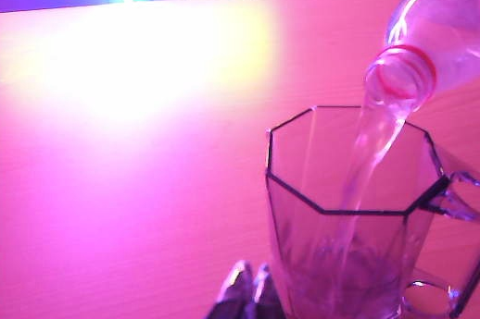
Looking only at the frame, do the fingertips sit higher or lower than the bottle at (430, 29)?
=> lower
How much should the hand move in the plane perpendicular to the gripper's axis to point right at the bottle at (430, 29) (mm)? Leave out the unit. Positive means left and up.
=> [-76, 13]
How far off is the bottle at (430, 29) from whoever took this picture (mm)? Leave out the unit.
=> 213
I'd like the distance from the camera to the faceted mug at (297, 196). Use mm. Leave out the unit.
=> 162
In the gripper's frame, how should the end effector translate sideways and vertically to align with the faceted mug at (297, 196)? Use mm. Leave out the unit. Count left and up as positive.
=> [-10, -28]
